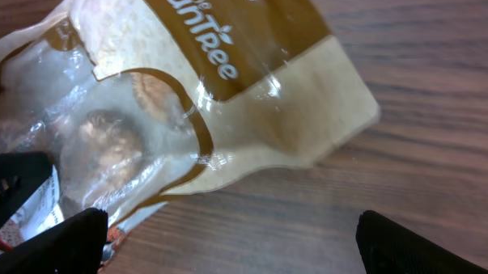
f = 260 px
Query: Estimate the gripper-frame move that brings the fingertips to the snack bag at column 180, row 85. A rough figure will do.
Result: The gripper should go 3 cm left, 3 cm up and 6 cm forward.
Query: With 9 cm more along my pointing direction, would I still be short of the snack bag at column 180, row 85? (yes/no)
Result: no
